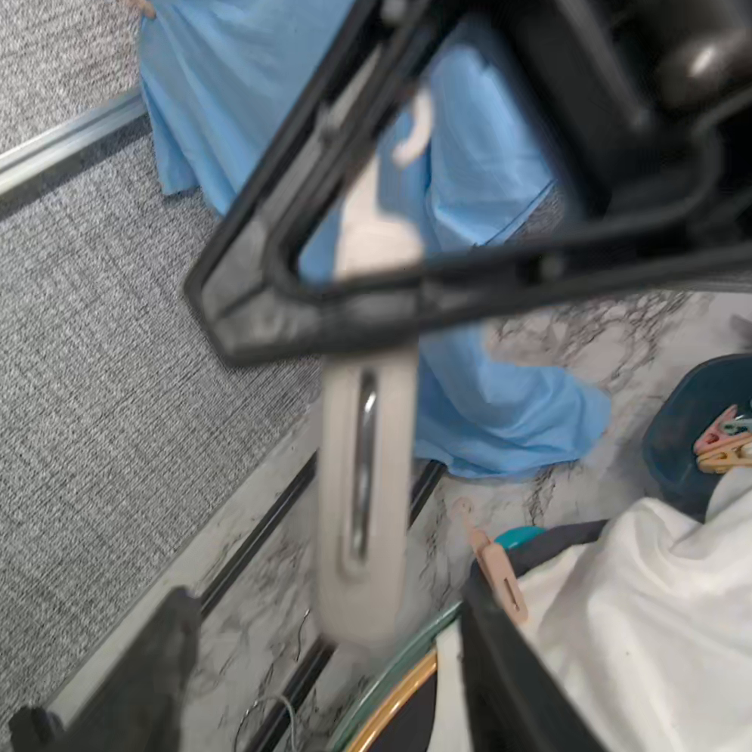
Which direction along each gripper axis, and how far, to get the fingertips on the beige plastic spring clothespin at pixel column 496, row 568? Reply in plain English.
Shift 0.112 m right, 0.179 m down and 0.151 m forward.
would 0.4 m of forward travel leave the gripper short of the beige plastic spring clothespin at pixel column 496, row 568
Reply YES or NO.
NO
